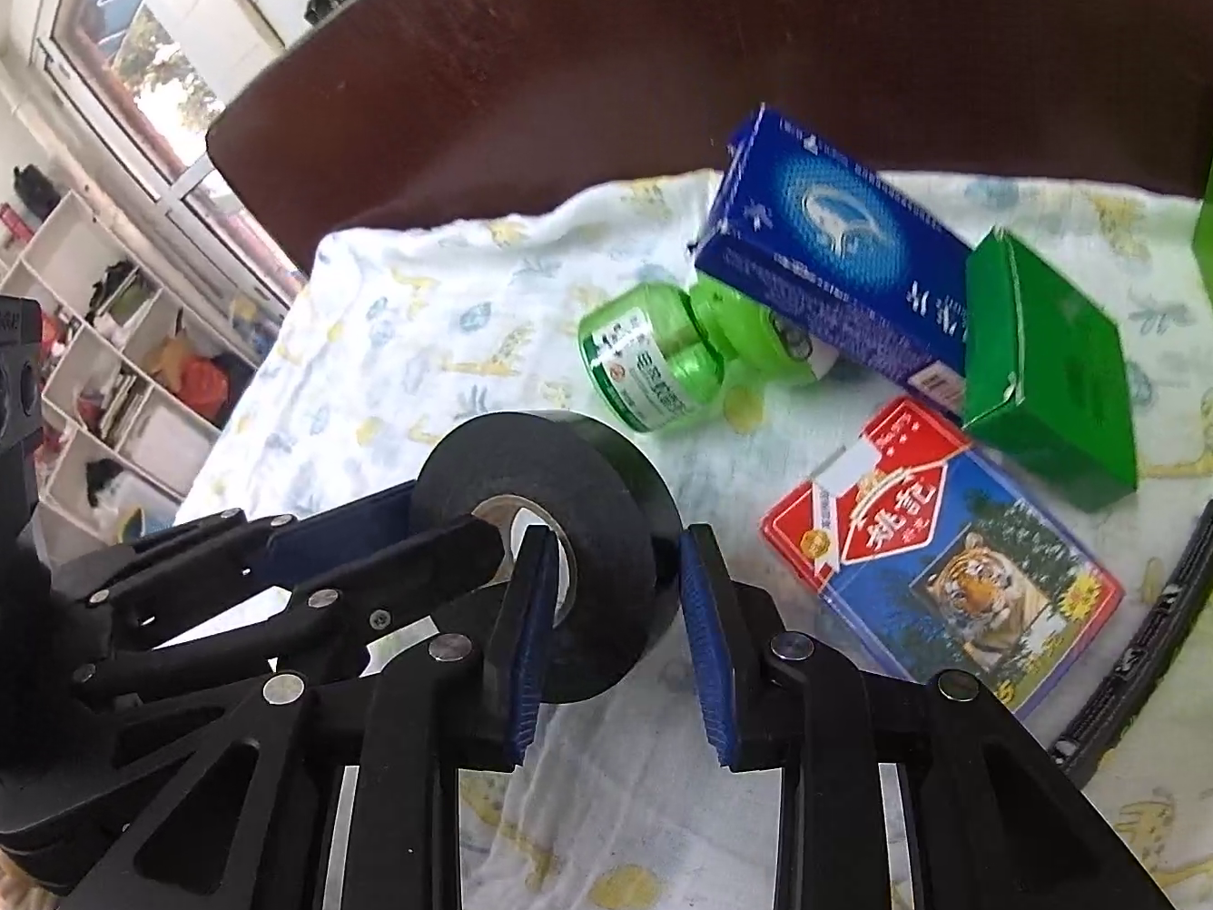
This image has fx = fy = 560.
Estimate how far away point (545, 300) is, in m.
0.262
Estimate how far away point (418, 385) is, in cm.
26.8
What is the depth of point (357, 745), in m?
0.063
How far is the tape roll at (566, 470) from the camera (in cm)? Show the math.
True size ≈ 6.6 cm
Edge pixels: (473, 420), (648, 647)
Size in the image = √((648 − 473)² + (647 − 420)²) = 287 px
Distance = focal length × true size ÷ size in the image = 560 × 6.6 ÷ 287 = 12.9 cm
